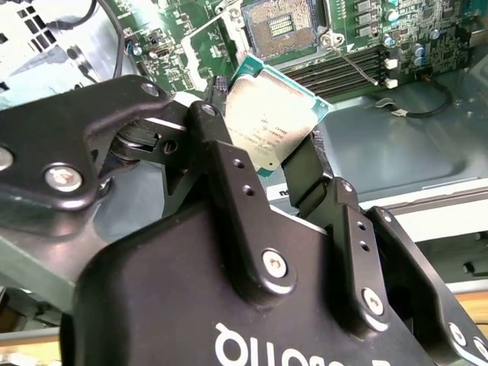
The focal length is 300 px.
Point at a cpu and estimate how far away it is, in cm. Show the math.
Pixel: (267, 123)
Edge pixels: (229, 84), (299, 143)
Size in pixels = √((299 − 229)² + (143 − 84)²) = 92 px
Actual size ≈ 4.6 cm
Distance from the camera = focal length × actual size / size in pixels = 300 × 4.6 / 92 = 15.0 cm
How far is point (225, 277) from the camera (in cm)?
6.7
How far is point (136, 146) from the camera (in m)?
0.106
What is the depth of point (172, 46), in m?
0.282
